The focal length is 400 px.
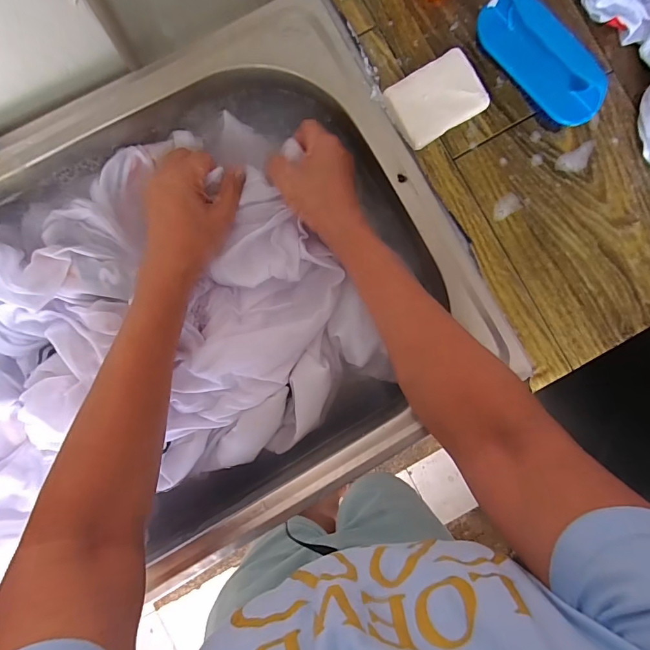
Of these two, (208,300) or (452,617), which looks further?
(208,300)

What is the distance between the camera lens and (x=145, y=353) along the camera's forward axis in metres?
0.306

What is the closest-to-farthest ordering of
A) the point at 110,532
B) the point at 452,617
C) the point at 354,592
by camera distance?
the point at 452,617
the point at 354,592
the point at 110,532

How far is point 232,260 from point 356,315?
127mm

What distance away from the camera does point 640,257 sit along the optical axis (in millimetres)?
368

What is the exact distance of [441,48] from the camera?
0.364 metres

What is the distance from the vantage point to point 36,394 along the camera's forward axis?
348 millimetres

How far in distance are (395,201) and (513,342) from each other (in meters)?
0.165

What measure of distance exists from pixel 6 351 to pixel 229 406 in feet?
0.710

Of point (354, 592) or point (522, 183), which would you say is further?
point (522, 183)

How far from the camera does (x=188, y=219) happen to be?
33.9 centimetres

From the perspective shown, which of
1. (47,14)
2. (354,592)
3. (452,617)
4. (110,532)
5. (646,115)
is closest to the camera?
(452,617)

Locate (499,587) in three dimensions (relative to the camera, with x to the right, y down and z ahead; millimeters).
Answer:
(86, 130, 199)

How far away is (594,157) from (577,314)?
145 millimetres

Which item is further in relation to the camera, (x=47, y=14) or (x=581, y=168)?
(x=581, y=168)

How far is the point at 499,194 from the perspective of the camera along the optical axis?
1.197ft

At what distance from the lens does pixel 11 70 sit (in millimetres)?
329

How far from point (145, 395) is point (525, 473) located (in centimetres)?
26.9

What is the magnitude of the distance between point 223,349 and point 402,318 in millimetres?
159

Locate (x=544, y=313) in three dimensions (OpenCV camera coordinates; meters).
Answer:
(0.198, -0.011, 0.363)

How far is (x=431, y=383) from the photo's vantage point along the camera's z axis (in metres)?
0.321

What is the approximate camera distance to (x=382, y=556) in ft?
0.842

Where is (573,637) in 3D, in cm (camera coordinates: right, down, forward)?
(10.4, 13.1, 16.9)
